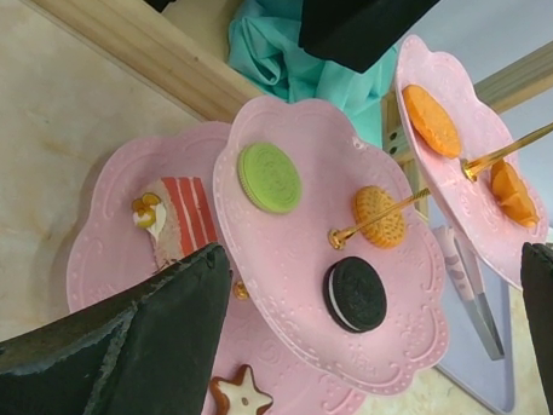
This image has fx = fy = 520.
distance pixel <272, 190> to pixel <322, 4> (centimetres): 16.6
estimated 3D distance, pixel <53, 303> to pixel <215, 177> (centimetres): 12.5
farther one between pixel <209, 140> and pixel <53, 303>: pixel <209, 140>
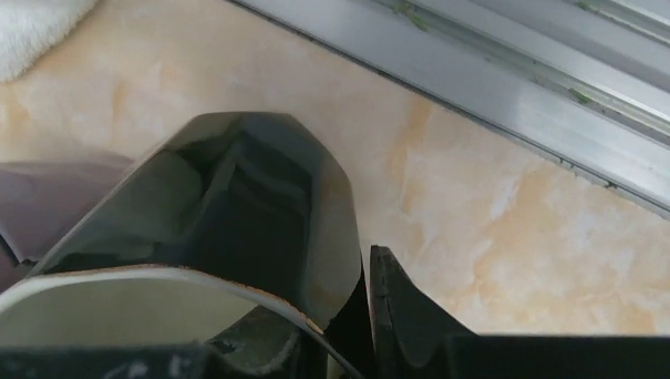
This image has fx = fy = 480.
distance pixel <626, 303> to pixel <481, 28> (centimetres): 11.9
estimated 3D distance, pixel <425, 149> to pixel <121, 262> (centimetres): 12.6
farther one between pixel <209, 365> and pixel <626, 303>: pixel <626, 303>
